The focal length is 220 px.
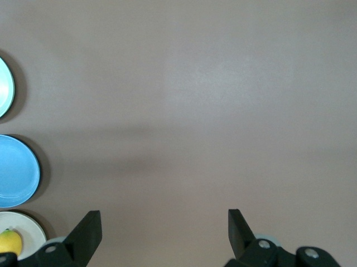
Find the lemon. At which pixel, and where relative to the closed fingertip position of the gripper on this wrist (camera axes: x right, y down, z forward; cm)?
(9,242), offset (-43.6, 22.6, 40.0)

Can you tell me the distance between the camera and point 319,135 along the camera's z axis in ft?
1.882

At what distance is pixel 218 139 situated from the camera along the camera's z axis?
1.882ft

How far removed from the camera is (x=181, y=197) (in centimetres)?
59.6

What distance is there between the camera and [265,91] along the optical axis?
557 millimetres

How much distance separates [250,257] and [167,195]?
518mm

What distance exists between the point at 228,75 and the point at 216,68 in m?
0.037

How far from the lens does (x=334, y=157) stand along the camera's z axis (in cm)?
58.2

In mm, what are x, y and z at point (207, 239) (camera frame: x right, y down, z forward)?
(80, 303, 615)

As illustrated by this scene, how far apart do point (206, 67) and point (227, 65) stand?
0.054m

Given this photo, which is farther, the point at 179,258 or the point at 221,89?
the point at 179,258

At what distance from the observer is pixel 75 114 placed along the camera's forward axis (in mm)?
563

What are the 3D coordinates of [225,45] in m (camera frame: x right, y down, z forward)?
(0.114, -0.223, 0.540)

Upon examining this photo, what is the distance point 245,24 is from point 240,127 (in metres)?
0.261

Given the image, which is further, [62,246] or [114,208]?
[114,208]

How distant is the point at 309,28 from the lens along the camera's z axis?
53.5cm

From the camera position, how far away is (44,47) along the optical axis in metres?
0.538

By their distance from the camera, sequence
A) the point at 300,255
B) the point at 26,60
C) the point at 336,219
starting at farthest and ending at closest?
the point at 336,219 → the point at 26,60 → the point at 300,255
